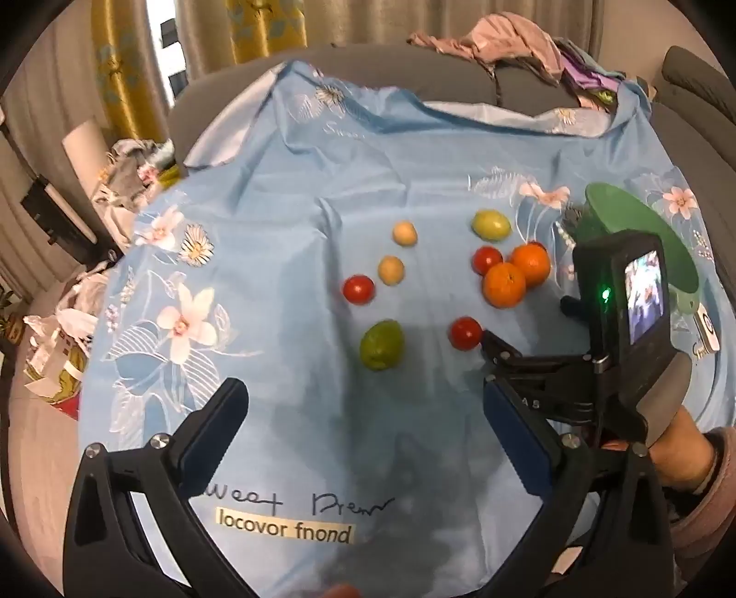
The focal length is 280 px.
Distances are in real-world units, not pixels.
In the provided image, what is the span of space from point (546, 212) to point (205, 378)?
414 mm

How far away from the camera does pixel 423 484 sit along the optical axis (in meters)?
0.15

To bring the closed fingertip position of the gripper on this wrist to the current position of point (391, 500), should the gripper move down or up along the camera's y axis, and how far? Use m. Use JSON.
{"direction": "down", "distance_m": 0.092}

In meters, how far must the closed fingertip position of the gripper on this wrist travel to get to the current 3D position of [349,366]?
0.07

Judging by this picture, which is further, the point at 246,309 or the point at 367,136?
the point at 367,136

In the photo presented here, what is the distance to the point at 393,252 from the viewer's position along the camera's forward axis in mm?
300

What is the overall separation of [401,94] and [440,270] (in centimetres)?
41.3

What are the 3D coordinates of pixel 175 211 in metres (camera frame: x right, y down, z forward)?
(-0.290, -0.134, 0.335)

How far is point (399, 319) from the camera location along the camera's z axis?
250mm

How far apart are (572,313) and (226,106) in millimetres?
683

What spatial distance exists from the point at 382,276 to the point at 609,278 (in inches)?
7.63

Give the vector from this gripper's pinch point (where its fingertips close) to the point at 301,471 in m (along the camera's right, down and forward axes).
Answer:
(-0.048, 0.086, 0.039)

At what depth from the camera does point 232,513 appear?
145 mm

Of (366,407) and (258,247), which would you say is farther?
(258,247)

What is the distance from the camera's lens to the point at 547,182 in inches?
15.12

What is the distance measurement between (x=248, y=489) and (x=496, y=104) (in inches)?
31.70

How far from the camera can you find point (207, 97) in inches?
16.41

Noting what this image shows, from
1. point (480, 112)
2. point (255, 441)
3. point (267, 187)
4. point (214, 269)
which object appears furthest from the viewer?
point (480, 112)

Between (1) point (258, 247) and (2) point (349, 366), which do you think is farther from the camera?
(1) point (258, 247)

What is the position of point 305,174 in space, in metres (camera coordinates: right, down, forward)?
(-0.100, -0.198, 0.403)

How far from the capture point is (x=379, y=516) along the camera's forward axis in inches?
5.48

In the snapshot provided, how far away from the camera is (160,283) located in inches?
10.74

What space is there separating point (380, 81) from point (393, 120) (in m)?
0.10

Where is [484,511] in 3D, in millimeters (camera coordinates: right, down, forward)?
(78, 143, 140)

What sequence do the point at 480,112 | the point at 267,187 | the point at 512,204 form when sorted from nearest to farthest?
the point at 512,204
the point at 267,187
the point at 480,112

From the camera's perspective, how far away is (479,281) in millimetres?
273

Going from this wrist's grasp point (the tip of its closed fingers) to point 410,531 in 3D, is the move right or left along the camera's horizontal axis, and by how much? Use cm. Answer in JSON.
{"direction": "right", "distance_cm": 2.6}
